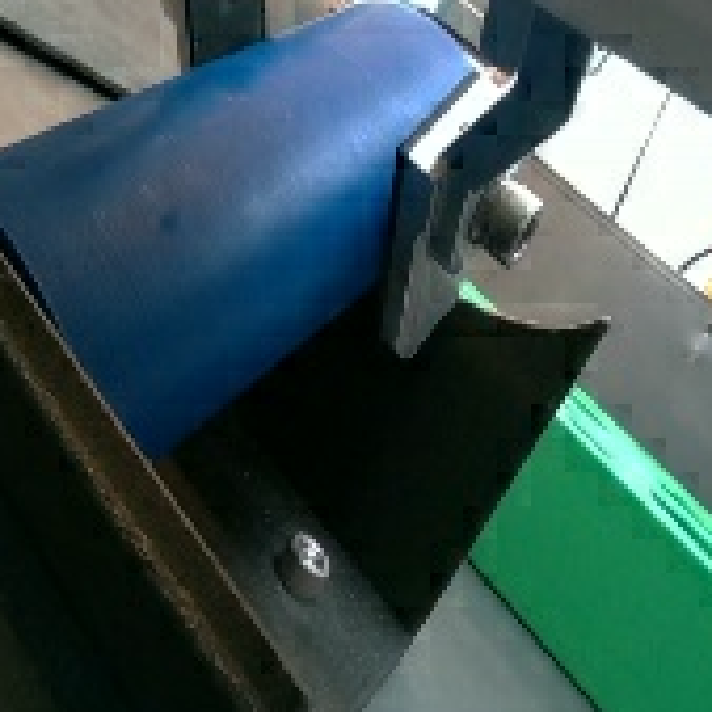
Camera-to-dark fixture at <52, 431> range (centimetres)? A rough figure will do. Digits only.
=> 7
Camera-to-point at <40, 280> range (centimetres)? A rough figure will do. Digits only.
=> 9
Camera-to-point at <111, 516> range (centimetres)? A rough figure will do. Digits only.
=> 6
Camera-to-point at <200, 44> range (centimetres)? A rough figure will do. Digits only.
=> 13
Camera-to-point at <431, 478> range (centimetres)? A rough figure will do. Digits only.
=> 15
